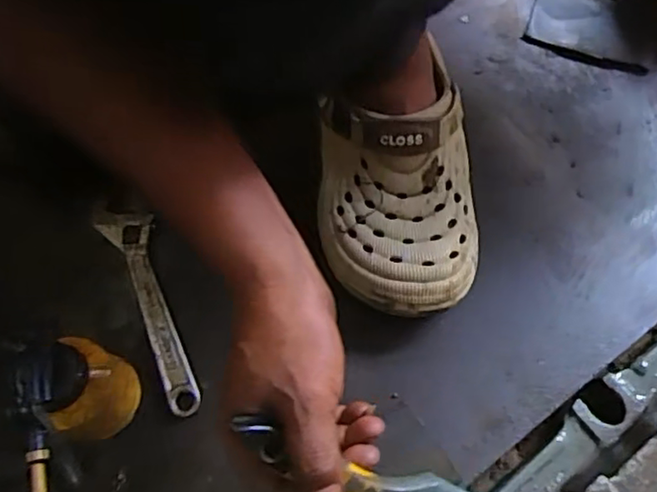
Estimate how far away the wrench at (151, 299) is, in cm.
48.3
